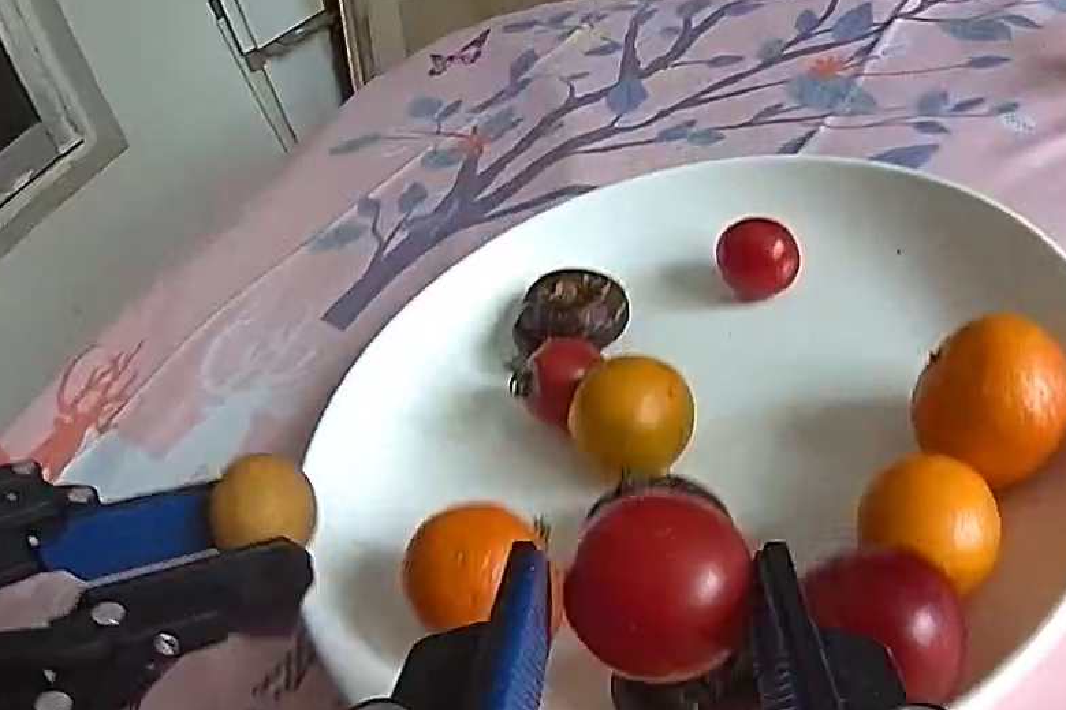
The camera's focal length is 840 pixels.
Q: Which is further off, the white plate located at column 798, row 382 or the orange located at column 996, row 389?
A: The white plate.
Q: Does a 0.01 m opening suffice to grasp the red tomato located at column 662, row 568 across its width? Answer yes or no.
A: No.
